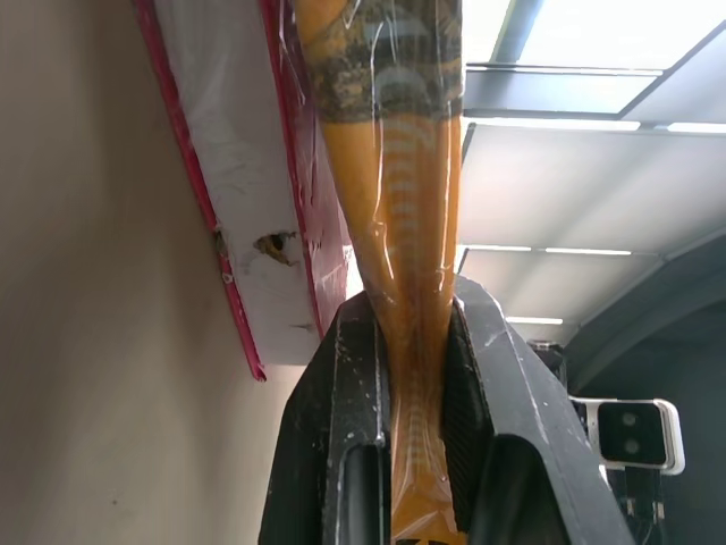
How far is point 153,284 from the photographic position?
9.1cm

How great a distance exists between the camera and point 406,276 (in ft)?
0.22

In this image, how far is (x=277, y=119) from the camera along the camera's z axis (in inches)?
3.57

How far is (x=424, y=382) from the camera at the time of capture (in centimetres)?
7.4

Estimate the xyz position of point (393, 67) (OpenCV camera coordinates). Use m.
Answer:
(0.004, -0.028, 0.061)

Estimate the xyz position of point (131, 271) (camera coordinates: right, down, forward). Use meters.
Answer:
(-0.044, 0.000, 0.085)

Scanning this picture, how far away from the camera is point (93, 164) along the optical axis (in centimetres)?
7.4

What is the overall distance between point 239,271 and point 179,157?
3.7 centimetres

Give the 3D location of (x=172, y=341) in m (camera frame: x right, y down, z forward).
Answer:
(-0.043, 0.015, 0.101)

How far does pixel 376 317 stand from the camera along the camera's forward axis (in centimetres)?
7.1

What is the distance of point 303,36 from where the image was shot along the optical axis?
0.200 ft

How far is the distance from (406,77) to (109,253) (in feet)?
0.19

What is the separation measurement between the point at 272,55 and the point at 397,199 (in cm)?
4.0

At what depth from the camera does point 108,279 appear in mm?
79

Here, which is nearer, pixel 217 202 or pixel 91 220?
pixel 91 220

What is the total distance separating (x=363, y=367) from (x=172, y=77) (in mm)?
67

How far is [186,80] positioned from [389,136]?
48mm

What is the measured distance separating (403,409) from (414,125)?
46 mm

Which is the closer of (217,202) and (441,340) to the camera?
(441,340)

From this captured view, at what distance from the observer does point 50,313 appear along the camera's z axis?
0.221 ft
